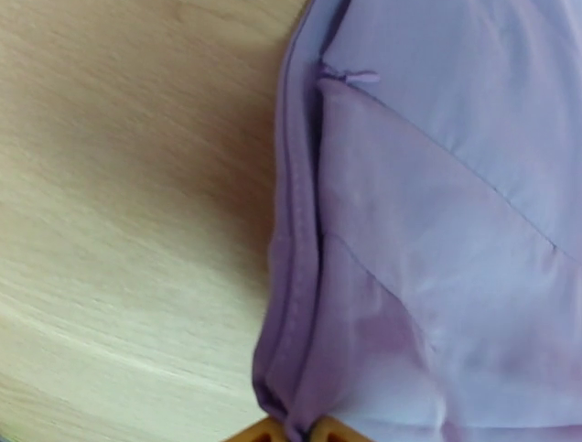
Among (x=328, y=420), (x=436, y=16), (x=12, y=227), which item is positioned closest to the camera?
(x=328, y=420)

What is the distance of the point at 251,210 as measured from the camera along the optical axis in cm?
15.5

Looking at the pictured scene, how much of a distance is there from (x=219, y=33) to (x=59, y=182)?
0.277 ft

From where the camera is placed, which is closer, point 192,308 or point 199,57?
point 199,57

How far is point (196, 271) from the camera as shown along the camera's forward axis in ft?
0.505

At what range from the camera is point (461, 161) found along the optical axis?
169 millimetres

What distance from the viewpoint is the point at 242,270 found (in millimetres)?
160

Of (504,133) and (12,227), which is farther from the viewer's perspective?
(504,133)

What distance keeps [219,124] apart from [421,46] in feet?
0.318

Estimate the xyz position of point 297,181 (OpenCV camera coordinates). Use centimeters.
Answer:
(0.2, -1.4, 13.3)

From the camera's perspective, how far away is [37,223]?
0.128 m

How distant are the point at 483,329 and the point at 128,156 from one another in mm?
189

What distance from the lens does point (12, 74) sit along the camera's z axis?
0.111 meters

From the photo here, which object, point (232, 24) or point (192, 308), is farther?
point (192, 308)

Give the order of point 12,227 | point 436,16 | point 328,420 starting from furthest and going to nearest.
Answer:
point 436,16
point 12,227
point 328,420

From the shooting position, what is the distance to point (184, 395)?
0.165 meters

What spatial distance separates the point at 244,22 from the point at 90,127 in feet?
0.237

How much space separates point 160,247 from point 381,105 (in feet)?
0.353

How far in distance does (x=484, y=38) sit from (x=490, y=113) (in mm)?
40

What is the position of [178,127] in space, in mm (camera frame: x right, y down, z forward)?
(-42, -36, 139)

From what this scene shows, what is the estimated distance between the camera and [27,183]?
0.123 m

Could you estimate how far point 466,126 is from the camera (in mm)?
166

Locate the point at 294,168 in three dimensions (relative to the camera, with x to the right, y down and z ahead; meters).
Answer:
(0.001, -0.018, 0.134)
